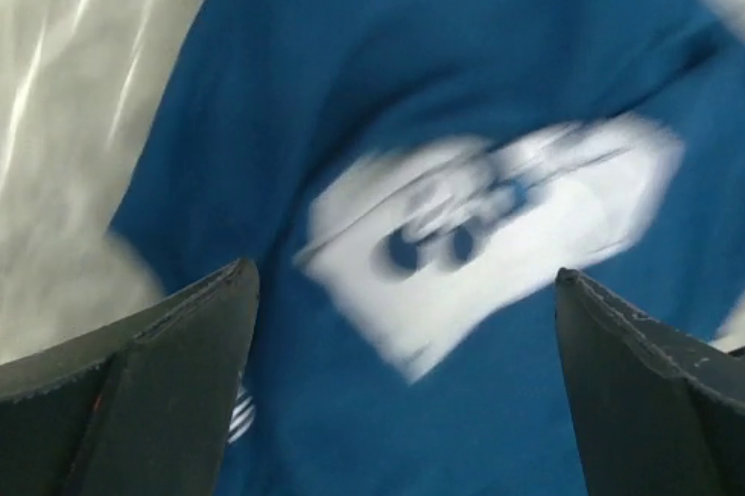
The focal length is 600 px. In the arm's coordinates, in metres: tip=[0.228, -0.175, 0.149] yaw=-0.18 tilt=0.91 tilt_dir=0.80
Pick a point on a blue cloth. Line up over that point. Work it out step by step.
Blue cloth: pixel (432, 105)
Going straight down, the gripper lands at: (255, 212)
Offset right in the picture: about 0.092 m
Offset up in the picture: about 0.043 m
Picture right, in the arm's axes = (cos(yaw), sin(yaw)) = (cos(-0.18), sin(-0.18)) = (0.984, -0.179)
Picture up, in the arm's axes = (-sin(yaw), cos(yaw)) = (0.179, 0.984)
Move = offset right * picture right + offset up * picture up = 0.092 * (0.984, -0.179) + 0.043 * (0.179, 0.984) = (0.098, 0.026) m
Target = tip + move = (0.228, -0.175) + (0.098, 0.026) = (0.326, -0.149) m
Distance to move = sqrt(0.098^2 + 0.026^2) = 0.101 m
Lined up before moving (within 0.02 m)? 0.101 >= 0.02, so no
